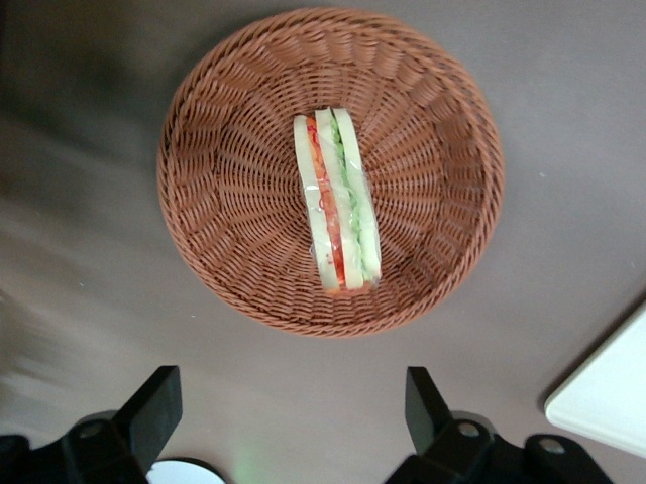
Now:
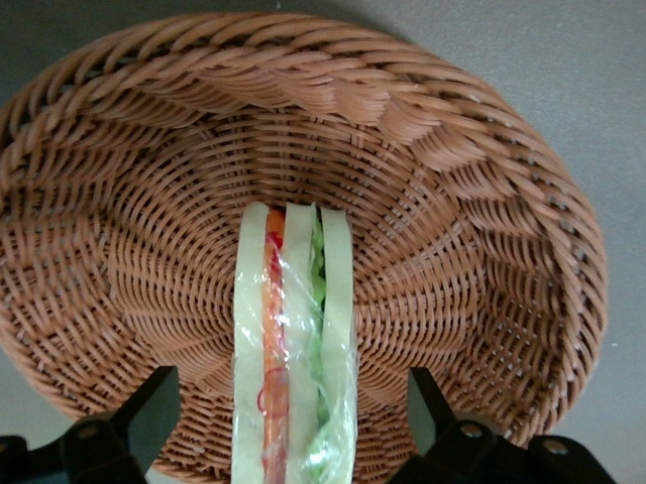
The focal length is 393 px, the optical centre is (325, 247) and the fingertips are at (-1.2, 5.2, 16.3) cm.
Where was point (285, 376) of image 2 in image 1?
[331, 189]
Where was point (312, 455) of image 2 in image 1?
[352, 221]
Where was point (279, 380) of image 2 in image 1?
[328, 195]
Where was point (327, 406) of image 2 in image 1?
[355, 198]
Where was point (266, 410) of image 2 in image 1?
[325, 207]
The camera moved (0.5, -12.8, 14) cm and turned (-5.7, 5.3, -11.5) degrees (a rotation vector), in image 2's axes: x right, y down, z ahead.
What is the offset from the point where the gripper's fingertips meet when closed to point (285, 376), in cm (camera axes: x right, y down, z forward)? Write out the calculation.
Same point in image 1: (331, 189)
Lens distortion: small
With the camera's turn undone = (331, 189) rotated by (5.7, -5.3, 11.5) degrees = (310, 147)
Parallax in y = 147 - 376 = -229 px
Pixels from centre = 147 - 247 = -100 px
Depth = (focal length · move down - pixels from centre · move ahead) / parallax = (393 · (-12.8) - (-100) · 14) / (-229) = (-5030.4 - (-1400)) / (-229) = -3630.4 / (-229) = 15.9 cm
Right of the camera = (x - centre x) · depth / focal length = (285 - 325) · 15.9 / 393 = -1.6 cm
Down from the camera = (y - centre y) · depth / focal length = (376 - 247) · 15.9 / 393 = 5.2 cm
From the fingertips = (right, down, depth) - fingertips = (-1.6, 5.2, 15.9) - (-1.2, 5.2, 16.3) = (-0.4, 0.0, -0.4) cm
Is that point where the fingertips would close? yes
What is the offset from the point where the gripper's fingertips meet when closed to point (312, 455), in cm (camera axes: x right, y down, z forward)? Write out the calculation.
Same point in image 1: (352, 221)
Lens distortion: small
With the camera's turn undone = (352, 221) rotated by (5.7, -5.3, 11.5) degrees = (325, 184)
Parallax in y = 184 - 455 = -271 px
Pixels from centre = 184 - 247 = -63 px
Depth = (focal length · move down - pixels from centre · move ahead) / parallax = (393 · (-12.8) - (-63) · 14) / (-271) = (-5030.4 - (-882)) / (-271) = -4148.4 / (-271) = 15.3 cm
Right of the camera = (x - centre x) · depth / focal length = (312 - 325) · 15.3 / 393 = -0.5 cm
Down from the camera = (y - centre y) · depth / focal length = (455 - 247) · 15.3 / 393 = 8.1 cm
From the fingertips = (right, down, depth) - fingertips = (-0.5, 8.1, 15.3) - (-1.2, 5.2, 16.3) = (0.7, 2.9, -1.0) cm
Is that point where the fingertips would close? no
